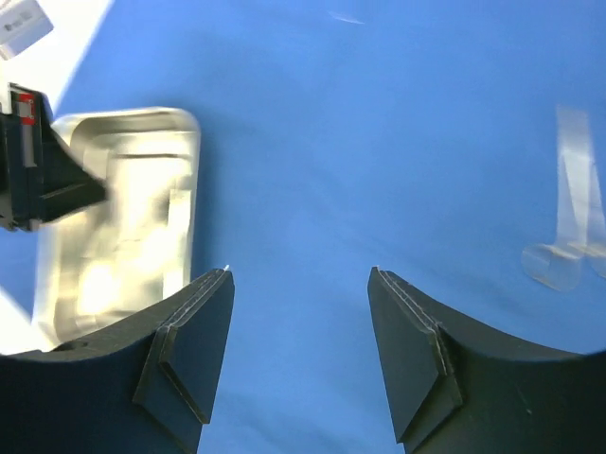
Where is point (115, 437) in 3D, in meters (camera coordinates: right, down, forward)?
(-0.031, 0.036, 0.062)

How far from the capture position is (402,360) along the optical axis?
0.328 feet

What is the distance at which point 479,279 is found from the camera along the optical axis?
299mm

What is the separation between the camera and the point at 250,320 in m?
0.351

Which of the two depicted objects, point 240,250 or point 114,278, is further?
point 114,278

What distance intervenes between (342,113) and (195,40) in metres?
0.181

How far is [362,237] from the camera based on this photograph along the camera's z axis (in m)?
0.328

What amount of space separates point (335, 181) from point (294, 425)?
0.222 meters

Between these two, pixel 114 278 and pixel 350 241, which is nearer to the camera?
pixel 350 241

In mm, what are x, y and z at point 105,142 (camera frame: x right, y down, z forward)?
(-218, -93, 413)

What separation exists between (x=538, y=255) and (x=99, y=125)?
428 mm

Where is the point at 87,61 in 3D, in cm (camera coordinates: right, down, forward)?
(-24.6, -19.0, 42.4)

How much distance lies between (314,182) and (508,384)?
0.988 feet

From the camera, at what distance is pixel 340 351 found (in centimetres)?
32.5

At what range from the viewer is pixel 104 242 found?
40.6 centimetres

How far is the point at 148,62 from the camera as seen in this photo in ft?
1.318

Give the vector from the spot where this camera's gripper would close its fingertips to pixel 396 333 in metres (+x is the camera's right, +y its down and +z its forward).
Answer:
(0.030, 0.012, -0.043)

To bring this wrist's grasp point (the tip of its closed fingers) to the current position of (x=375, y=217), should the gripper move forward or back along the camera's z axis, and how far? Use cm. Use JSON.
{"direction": "forward", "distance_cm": 17.7}

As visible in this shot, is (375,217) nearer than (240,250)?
Yes

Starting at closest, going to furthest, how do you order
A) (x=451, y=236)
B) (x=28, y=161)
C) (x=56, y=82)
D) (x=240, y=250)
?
(x=28, y=161)
(x=451, y=236)
(x=240, y=250)
(x=56, y=82)

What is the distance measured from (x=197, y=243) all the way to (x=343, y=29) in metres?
0.248

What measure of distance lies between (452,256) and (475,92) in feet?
0.458

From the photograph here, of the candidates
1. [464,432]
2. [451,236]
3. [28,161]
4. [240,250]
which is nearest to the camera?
[464,432]

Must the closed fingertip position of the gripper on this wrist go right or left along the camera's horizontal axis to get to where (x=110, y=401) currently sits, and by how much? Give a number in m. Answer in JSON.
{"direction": "left", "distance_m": 0.026}

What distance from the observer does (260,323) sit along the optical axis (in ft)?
1.139

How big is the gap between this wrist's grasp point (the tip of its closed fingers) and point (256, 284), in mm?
209

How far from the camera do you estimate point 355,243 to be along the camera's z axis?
1.080 feet
